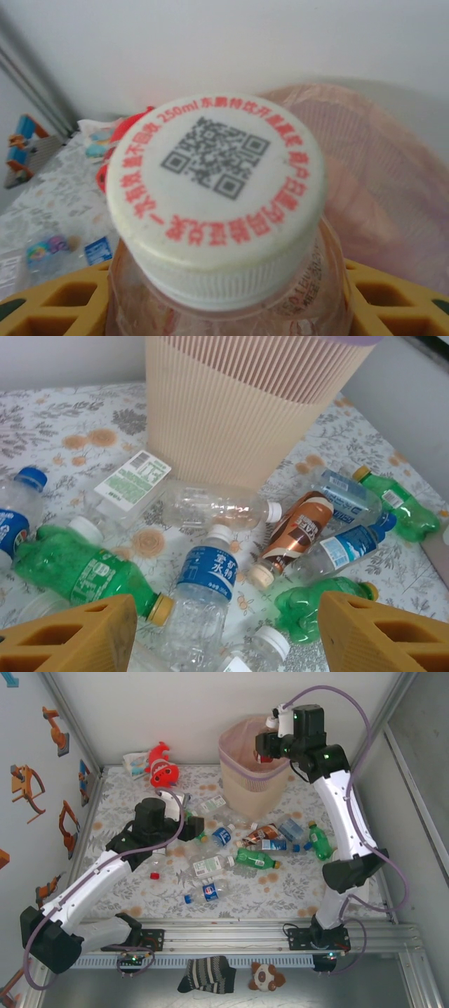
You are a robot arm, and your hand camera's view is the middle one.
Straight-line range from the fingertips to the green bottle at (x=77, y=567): 22.3 cm.
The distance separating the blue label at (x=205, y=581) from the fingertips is 20.1 cm.
